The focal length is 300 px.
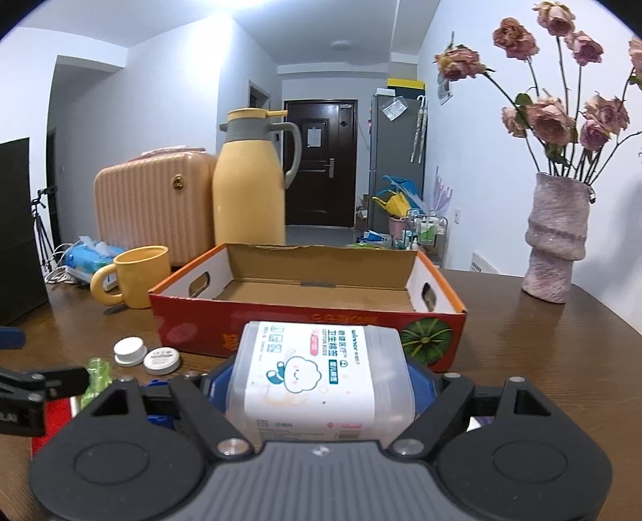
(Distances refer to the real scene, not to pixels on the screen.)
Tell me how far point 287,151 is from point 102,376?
4890 mm

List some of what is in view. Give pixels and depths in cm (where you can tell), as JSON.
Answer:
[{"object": "open red cardboard box", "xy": [200, 325], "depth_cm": 29.1}, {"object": "clear plastic cotton-swab box", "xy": [316, 360]}]

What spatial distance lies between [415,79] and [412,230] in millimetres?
2363

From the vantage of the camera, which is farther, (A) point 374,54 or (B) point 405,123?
(A) point 374,54

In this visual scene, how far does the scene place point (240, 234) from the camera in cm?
52.4

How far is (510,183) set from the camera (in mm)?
1021

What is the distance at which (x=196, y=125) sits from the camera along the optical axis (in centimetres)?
241.2

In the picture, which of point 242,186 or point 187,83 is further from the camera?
point 187,83

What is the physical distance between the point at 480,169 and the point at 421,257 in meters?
1.258

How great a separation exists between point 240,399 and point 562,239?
57.1 centimetres

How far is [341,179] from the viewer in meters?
4.507

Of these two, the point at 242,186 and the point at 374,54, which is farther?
the point at 374,54

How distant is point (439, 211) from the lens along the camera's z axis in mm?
2175

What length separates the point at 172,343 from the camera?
30.8cm

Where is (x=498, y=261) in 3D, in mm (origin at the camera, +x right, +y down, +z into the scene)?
(776, -121, 1156)

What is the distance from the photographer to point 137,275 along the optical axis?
1.269 ft

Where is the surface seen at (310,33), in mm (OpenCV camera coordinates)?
(-143, -3115, 2624)

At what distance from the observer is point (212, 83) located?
7.331 feet
